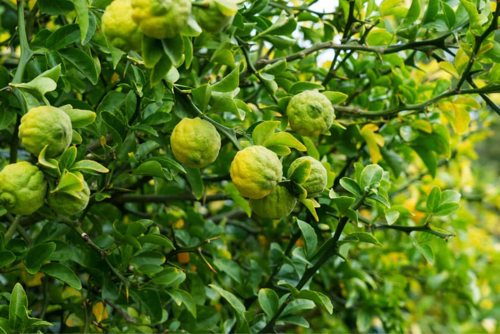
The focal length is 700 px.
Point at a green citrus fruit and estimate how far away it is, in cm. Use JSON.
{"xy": [256, 171], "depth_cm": 52.7}
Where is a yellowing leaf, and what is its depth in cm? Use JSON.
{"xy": [372, 141], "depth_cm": 76.7}
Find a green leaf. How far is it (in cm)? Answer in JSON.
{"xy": [37, 86], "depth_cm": 51.5}
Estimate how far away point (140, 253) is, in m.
0.67
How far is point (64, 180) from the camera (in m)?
0.51
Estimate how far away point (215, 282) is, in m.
0.81
